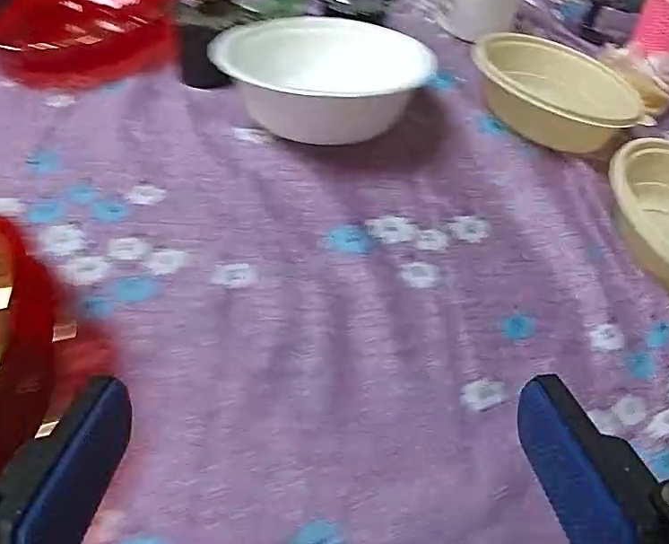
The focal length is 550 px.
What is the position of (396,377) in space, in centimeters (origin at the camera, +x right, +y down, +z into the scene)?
(3.0, 5.1, 26.4)

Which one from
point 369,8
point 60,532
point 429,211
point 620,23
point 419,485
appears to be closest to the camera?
point 60,532

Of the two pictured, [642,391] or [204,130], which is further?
[204,130]

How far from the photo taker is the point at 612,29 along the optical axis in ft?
1.900

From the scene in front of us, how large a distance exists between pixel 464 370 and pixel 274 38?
0.914 ft

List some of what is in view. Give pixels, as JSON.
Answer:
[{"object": "white bowl", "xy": [325, 79]}, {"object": "red dish", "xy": [79, 25]}]

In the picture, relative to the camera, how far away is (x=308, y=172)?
350 millimetres

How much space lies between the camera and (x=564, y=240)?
0.336m

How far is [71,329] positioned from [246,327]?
0.091 metres

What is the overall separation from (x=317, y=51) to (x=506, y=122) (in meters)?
0.155

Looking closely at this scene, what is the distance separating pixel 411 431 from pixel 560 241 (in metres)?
0.168

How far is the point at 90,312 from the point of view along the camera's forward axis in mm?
266

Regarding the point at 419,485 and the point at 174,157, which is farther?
the point at 174,157

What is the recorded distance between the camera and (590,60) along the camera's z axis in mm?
431

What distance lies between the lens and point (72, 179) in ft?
1.062

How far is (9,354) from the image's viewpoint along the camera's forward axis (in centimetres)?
17.9

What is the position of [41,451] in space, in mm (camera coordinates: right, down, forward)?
(-52, 33, 86)

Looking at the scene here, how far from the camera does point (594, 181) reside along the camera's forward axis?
1.225 feet
